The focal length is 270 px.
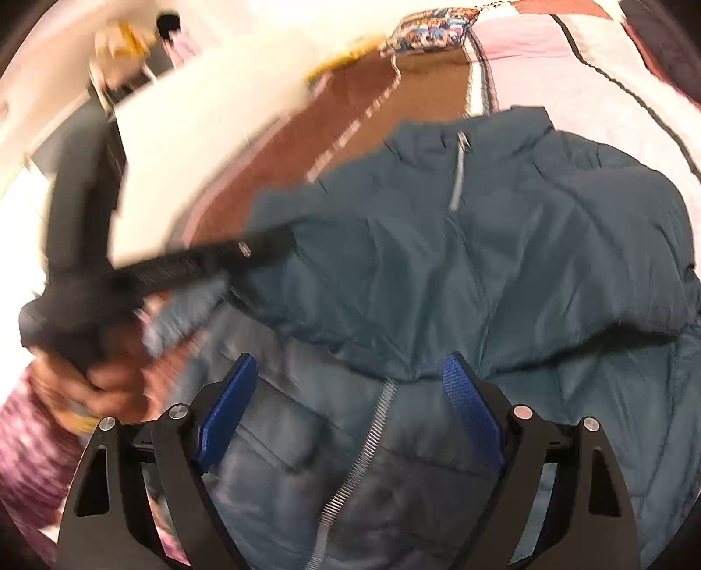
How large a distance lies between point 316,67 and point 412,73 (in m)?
0.546

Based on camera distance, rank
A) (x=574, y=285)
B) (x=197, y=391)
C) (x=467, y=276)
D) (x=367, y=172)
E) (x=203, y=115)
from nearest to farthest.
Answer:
(x=574, y=285), (x=467, y=276), (x=197, y=391), (x=367, y=172), (x=203, y=115)

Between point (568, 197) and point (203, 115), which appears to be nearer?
point (568, 197)

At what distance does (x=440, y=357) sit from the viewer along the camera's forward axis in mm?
168

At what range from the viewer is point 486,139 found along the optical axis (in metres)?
0.274

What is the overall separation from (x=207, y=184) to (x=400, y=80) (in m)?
0.782

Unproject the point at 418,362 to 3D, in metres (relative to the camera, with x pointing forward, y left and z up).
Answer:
(0.173, -0.047, -0.053)

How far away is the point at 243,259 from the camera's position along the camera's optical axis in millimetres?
157

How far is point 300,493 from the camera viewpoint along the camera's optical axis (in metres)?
0.150

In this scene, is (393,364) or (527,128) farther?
(527,128)

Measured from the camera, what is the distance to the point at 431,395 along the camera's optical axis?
15.5 cm

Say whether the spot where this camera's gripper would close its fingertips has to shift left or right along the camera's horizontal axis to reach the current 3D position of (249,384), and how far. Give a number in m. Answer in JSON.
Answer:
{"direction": "left", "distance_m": 0.042}

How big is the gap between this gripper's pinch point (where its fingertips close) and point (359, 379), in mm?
66

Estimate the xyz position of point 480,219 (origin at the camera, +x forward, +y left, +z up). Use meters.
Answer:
(0.223, -0.121, 0.060)

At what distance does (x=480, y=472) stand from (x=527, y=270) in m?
0.144

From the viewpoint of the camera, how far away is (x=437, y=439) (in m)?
0.135

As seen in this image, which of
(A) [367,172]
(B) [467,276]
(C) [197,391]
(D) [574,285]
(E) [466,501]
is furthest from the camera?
(A) [367,172]

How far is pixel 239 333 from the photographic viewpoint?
0.926ft

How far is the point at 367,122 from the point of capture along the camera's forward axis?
581mm

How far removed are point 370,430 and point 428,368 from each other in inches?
2.24

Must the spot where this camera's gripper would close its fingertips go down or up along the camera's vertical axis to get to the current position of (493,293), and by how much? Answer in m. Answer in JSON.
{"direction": "up", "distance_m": 0.030}

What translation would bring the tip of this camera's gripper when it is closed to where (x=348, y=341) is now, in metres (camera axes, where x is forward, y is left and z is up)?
(0.064, 0.002, -0.005)

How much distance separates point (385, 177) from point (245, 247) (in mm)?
245

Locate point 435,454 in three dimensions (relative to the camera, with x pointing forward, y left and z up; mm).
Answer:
(130, -50, -100)

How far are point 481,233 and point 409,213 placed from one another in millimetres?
85

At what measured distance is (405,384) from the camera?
0.552 feet
